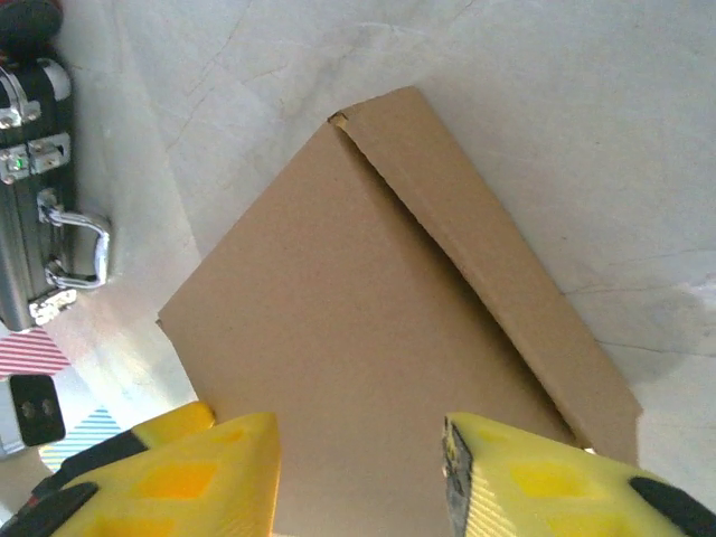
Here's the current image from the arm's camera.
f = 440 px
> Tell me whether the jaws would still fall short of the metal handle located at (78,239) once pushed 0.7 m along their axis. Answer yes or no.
No
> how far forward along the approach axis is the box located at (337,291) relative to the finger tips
The forward distance from the fingertips along the tool axis to the box located at (337,291) is 5.7 cm.
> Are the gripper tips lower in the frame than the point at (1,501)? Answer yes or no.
No.
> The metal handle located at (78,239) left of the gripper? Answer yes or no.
Yes
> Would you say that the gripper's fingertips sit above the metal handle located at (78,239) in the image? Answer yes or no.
No.
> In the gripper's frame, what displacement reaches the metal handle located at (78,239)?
In the end effector's own frame, reaching the metal handle located at (78,239) takes a move of 23.8 cm to the left, 7.0 cm down and 27.8 cm forward.
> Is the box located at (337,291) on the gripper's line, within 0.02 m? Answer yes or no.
Yes
